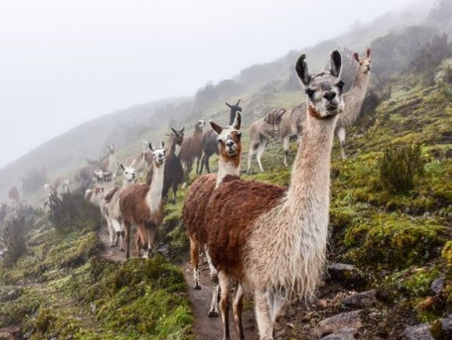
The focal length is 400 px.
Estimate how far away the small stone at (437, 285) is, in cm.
441.0
